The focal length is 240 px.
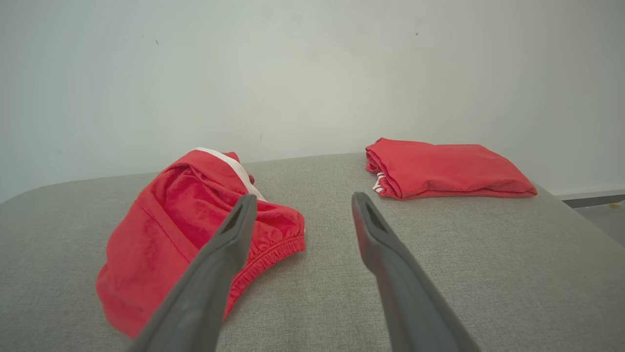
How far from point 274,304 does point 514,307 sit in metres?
0.210

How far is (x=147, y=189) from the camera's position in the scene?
0.209 meters

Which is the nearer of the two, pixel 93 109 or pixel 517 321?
pixel 517 321

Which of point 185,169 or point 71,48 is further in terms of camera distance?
point 71,48

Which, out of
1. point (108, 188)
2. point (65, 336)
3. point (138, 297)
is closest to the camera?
point (138, 297)

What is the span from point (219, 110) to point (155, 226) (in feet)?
1.529

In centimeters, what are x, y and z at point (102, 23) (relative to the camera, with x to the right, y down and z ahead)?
(-46.1, -37.0, 49.1)

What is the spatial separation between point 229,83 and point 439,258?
55.8cm

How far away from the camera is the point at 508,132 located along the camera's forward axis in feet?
2.018

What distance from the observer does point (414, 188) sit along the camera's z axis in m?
0.307

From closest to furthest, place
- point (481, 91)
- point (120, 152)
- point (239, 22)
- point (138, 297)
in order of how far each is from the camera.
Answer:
point (138, 297), point (239, 22), point (481, 91), point (120, 152)

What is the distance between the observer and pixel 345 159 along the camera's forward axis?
45.6cm

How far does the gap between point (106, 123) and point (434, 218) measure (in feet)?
2.574

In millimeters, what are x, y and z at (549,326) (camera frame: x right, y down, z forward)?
(191, 109, 182)

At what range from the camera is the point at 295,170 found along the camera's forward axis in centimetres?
42.8

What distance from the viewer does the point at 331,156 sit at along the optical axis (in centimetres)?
48.3

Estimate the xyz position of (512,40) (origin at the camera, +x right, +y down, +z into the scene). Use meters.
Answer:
(0.444, -0.341, 0.511)

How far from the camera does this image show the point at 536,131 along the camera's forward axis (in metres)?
0.613

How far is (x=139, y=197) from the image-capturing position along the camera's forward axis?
0.208 m

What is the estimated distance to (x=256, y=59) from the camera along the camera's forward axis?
20.97 inches

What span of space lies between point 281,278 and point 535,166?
808 mm

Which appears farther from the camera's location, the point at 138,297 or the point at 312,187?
the point at 312,187

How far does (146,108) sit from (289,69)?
1.223ft
